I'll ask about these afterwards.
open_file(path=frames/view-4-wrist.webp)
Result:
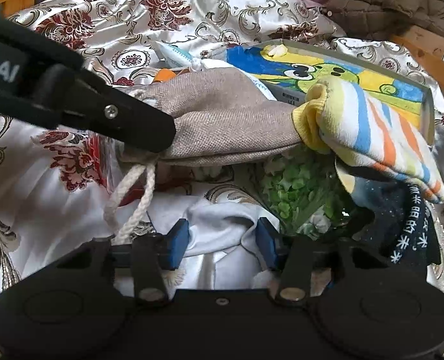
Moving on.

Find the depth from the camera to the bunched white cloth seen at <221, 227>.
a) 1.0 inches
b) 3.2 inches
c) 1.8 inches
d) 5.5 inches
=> d
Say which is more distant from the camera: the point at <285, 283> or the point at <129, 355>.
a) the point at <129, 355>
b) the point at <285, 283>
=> b
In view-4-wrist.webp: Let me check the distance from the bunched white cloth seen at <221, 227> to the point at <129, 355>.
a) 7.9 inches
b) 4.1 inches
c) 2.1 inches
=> b
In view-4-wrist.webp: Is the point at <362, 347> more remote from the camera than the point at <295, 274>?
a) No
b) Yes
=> a
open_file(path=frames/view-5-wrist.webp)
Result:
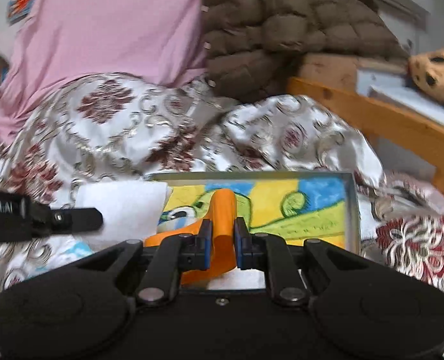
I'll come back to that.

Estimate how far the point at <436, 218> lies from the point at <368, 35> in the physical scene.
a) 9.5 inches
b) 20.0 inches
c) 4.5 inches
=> b
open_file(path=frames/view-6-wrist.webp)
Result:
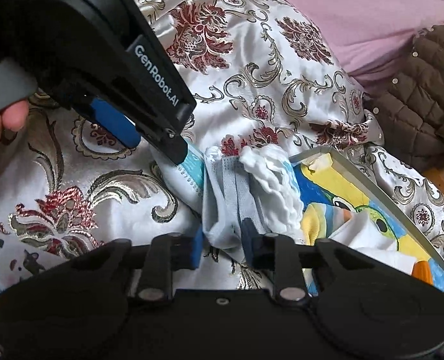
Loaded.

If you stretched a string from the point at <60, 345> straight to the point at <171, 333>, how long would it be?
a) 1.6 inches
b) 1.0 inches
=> b
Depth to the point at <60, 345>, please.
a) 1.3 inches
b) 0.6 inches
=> a
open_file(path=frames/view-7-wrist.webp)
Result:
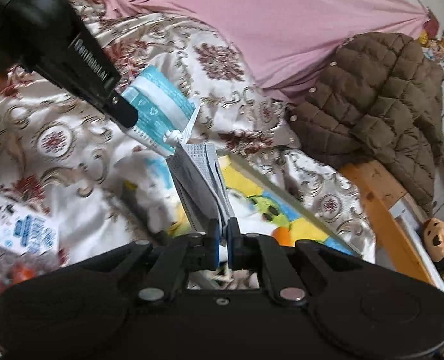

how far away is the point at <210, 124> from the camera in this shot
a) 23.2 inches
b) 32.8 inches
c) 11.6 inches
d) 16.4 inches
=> a
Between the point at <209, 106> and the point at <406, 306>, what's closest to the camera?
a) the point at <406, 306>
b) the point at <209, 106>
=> a
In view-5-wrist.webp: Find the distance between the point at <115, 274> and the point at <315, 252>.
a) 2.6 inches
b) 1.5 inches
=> a
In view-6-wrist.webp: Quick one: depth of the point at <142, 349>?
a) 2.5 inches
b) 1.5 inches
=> b
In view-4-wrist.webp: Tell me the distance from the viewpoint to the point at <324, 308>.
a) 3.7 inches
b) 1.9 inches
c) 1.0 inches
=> b
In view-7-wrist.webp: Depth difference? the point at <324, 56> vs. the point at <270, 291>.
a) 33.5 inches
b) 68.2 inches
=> a
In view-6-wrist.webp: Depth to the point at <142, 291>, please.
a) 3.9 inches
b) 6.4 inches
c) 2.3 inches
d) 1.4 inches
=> c
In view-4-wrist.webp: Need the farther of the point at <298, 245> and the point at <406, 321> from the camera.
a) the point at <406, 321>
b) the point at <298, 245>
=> b
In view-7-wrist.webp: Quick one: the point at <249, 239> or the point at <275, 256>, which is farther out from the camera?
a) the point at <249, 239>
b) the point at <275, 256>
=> a
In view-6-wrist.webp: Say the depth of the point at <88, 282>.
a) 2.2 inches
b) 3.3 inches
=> a
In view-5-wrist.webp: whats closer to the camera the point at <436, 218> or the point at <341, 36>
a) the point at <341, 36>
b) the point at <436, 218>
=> b
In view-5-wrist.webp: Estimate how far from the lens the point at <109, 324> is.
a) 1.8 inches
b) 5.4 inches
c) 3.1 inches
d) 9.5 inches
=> a
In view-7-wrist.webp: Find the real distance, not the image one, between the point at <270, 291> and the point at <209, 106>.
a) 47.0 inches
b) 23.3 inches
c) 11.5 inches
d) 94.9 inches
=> b
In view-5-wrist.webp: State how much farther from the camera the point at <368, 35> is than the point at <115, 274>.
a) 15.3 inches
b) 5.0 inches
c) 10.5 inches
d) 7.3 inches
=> a
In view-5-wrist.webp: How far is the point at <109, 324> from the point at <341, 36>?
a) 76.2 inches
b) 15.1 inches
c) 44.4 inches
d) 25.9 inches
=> d
